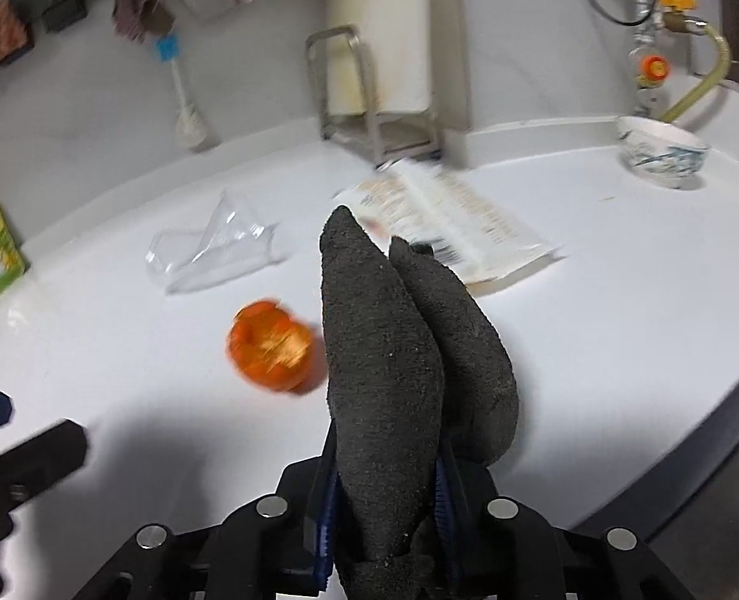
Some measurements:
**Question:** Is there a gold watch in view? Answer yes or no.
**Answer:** no

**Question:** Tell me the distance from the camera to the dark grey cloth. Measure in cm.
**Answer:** 9.4

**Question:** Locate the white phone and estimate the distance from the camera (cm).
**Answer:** no white phone in this image

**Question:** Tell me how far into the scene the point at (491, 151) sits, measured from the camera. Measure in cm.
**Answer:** 39.5

